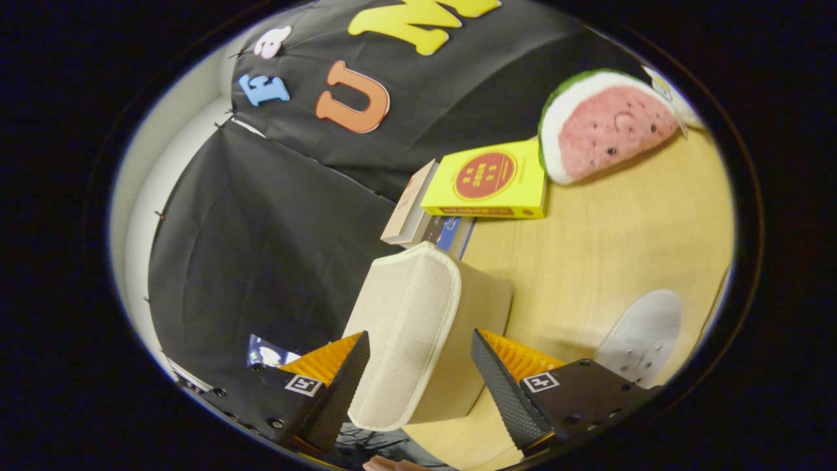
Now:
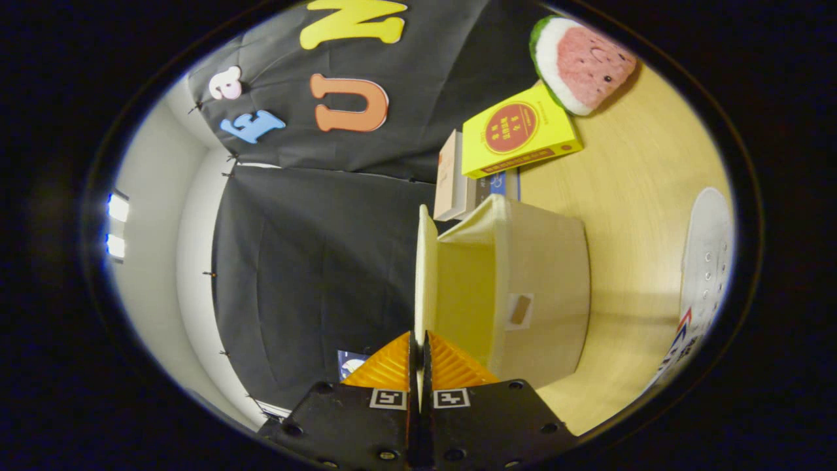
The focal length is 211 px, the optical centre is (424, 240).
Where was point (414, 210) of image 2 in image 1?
[368, 226]
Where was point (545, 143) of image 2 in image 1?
[509, 202]
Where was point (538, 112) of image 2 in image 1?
[518, 168]
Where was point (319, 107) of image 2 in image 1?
[325, 93]
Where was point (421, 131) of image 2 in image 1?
[403, 150]
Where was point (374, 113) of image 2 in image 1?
[369, 117]
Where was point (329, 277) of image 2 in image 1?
[263, 261]
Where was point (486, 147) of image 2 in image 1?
[453, 188]
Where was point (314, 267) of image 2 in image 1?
[253, 246]
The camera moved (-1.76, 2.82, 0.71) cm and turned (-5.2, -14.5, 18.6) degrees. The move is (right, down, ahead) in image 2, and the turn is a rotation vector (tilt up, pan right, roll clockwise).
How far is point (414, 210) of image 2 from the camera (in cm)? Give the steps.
Same point in image 1: (368, 226)
Lens distortion: small
With the camera's turn undone = (368, 226) rotated by (5.2, 14.5, -18.6) degrees = (417, 217)
Disparity in y = 217 - 210 = 7 px, too small to triangulate
Estimated depth ≈ 100.1 cm
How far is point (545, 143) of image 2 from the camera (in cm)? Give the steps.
Same point in image 1: (509, 202)
Lens distortion: too large to triangulate
Estimated depth ≈ 26.7 cm
